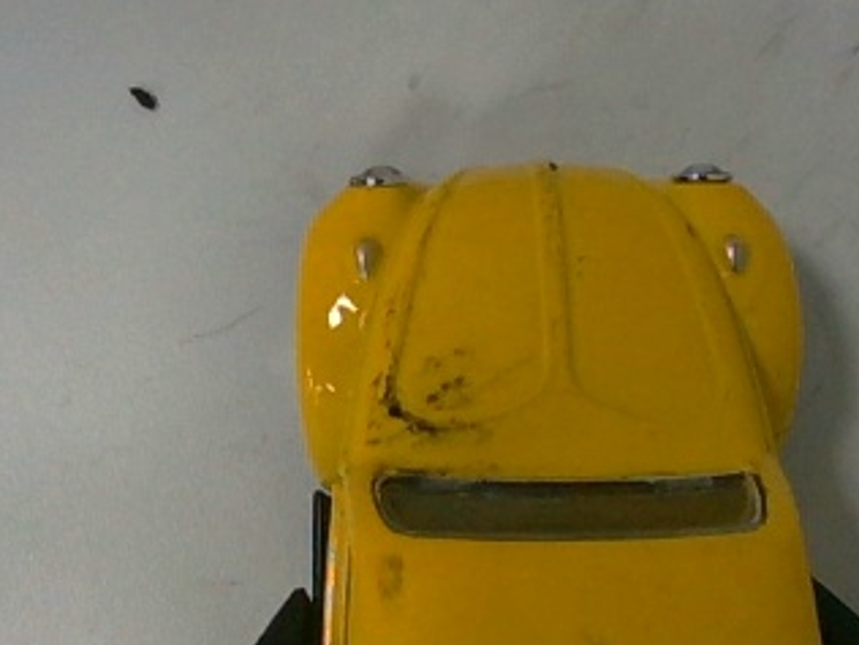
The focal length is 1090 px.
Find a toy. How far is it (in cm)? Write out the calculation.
Pixel: (558, 532)
Edge pixels: (322, 596), (811, 590)
Apparent size = √((811 − 322)² + (596 − 590)²) = 489 px
Actual size ≈ 3.7 cm
Distance = focal length × actual size ÷ apparent size = 1090 × 3.7 ÷ 489 = 8.2 cm
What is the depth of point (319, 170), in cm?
12.4
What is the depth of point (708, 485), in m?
0.09
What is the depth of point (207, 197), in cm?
12.4
